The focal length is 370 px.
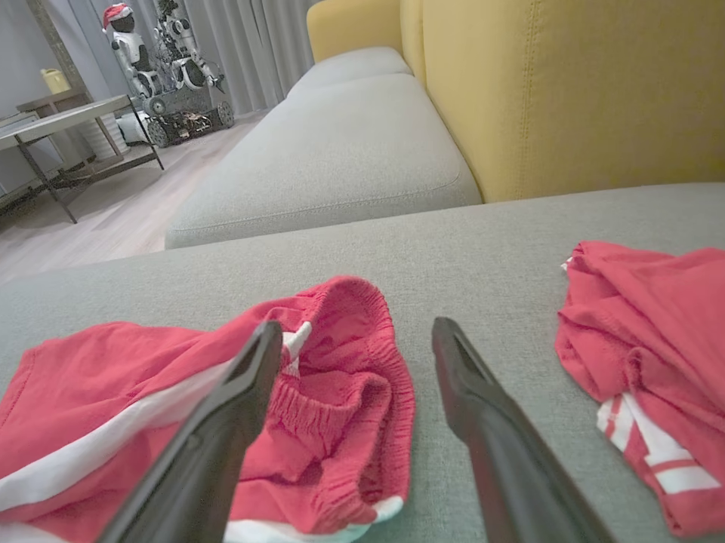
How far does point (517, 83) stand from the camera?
471 millimetres

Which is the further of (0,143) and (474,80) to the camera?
(0,143)

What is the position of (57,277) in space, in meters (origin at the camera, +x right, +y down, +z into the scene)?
(-0.411, 0.007, 0.481)

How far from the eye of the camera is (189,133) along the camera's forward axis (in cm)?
306.1

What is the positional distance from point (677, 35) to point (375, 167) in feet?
1.296

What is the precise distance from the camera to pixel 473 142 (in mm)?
662

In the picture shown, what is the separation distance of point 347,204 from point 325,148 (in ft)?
0.613

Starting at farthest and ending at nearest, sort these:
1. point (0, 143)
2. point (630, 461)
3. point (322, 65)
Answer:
1. point (322, 65)
2. point (0, 143)
3. point (630, 461)

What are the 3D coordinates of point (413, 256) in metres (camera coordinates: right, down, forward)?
(0.046, -0.014, 0.339)

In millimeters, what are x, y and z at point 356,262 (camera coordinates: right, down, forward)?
(-5, -8, 346)

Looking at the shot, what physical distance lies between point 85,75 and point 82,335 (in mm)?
3941

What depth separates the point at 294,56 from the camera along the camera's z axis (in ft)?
11.046

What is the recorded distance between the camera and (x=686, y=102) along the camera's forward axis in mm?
438

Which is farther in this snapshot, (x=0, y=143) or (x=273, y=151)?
(x=0, y=143)

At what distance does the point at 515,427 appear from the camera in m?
0.069

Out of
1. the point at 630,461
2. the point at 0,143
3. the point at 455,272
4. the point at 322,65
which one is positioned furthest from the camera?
the point at 322,65

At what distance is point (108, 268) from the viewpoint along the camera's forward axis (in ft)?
1.543

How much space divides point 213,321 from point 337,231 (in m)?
0.177

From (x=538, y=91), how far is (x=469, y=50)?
235 mm

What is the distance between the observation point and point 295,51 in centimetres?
334.9

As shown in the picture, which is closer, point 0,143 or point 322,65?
point 0,143

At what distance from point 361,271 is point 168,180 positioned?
88.18 inches

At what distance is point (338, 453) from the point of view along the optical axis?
0.173 m
